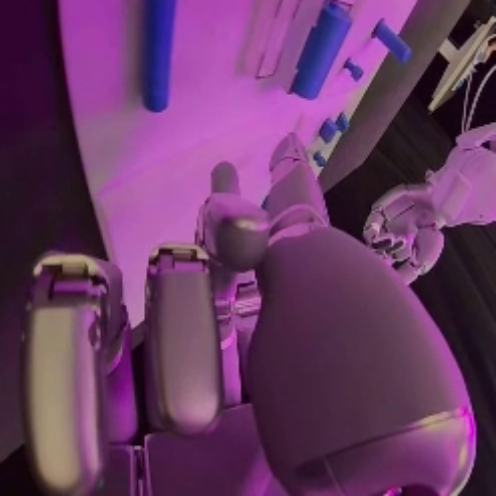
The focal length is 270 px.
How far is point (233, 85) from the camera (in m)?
0.17
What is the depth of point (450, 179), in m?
0.30
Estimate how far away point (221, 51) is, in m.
0.14
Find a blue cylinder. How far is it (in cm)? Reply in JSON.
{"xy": [324, 43], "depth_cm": 16.4}
